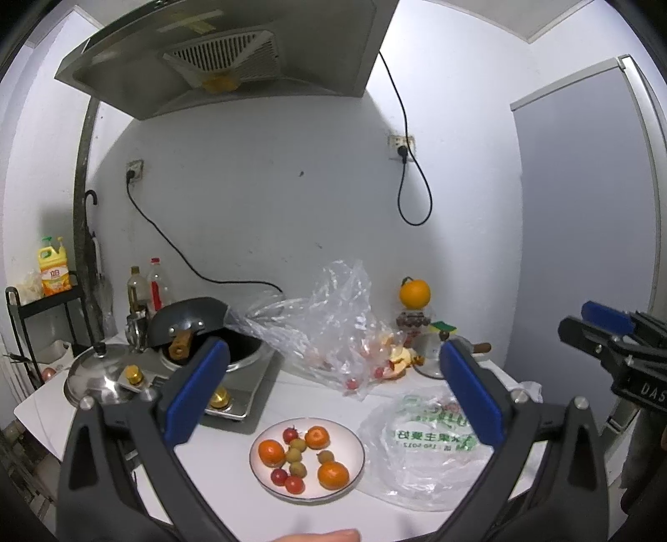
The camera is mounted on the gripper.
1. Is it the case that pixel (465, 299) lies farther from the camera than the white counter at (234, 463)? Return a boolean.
True
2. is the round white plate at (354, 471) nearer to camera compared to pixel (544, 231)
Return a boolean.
True
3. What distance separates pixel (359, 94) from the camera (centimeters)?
71.7 cm.
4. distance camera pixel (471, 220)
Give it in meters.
0.823 m.
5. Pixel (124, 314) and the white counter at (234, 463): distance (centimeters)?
87.7 cm.
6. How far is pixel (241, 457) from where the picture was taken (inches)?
12.7 in.
